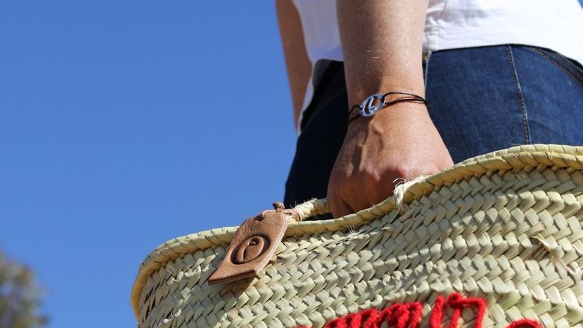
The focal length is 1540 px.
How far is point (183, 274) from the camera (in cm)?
129.3
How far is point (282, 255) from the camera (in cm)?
125.2
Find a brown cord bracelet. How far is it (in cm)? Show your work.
Location: (380, 103)
Opposite edges: (348, 112), (424, 97)
Size in pixels = sqrt((424 - 348)**2 + (112 - 97)**2) = 77 px
Physical size ~ 6.4 cm
Distance = focal length * physical size / size in pixels = 1540 * 6.4 / 77 = 128.0 cm
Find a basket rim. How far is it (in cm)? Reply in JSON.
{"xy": [474, 166], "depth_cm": 117.6}
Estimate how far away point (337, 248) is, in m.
1.23
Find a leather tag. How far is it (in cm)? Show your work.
Location: (251, 247)
Opposite edges: (219, 283), (283, 210)
Size in pixels = sqrt((283 - 219)**2 + (283 - 210)**2) = 97 px
Physical size ~ 7.9 cm
Distance = focal length * physical size / size in pixels = 1540 * 7.9 / 97 = 125.4 cm
